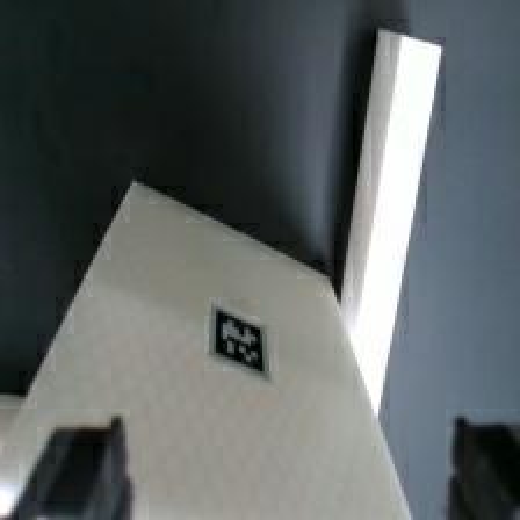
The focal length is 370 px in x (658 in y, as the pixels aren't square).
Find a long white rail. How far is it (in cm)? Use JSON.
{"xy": [395, 163], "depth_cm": 18.5}
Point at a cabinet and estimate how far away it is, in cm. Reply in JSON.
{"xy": [233, 349], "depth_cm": 13.9}
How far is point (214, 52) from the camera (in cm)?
19.4
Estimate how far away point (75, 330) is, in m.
0.113
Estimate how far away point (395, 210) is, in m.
0.190
